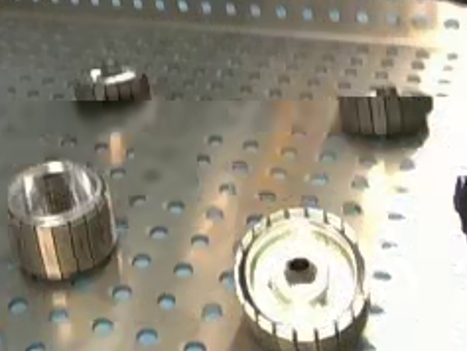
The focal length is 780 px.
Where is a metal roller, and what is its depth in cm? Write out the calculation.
Position in the image: (62, 223)
Opposite edges: (51, 161), (70, 276)
Span in pixels = √((70 - 51)² + (276 - 161)²) = 117 px
Physical span ≈ 4.1 cm
Distance from the camera = focal length × physical span / span in pixels = 780 × 4.1 / 117 = 27.3 cm
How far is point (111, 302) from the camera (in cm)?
25.6
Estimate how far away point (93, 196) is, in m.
0.268
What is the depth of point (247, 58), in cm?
41.2
